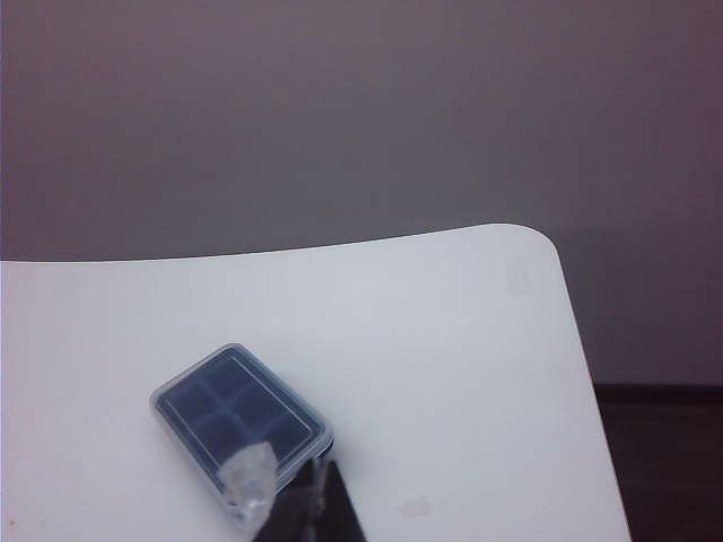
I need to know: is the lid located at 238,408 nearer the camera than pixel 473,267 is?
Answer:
yes
